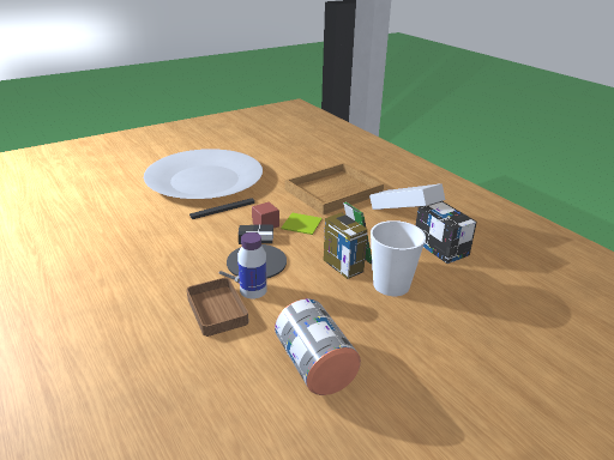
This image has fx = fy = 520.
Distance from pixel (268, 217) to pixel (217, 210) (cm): 12.4
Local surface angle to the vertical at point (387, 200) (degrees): 1
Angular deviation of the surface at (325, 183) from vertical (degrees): 89
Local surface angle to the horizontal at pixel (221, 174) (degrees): 0
